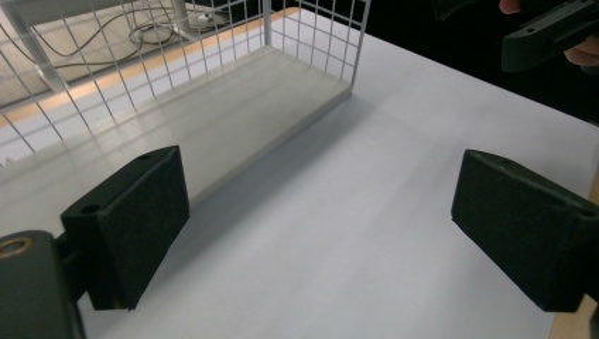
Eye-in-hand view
Operator: Which of these two is further from the camera: the spot at pixel (301, 88), the spot at pixel (454, 76)?
Robot: The spot at pixel (454, 76).
Operator: how far away is the spot at pixel (86, 119) from the camera in this shot
Robot: 32.5 centimetres.
Operator: In the actual world, the spot at pixel (301, 88) is how far from the spot at pixel (445, 294)?
Robot: 26.8 centimetres.
Operator: How far back from the spot at pixel (492, 178) is the spot at pixel (444, 278) along the optical axis?
Robot: 15.9 centimetres.
Operator: Estimate the distance from the camera to the spot at pixel (445, 294).
Robot: 23.3 centimetres.
Operator: Depth reading at the spot at pixel (150, 311)?
Robot: 21.3 centimetres.
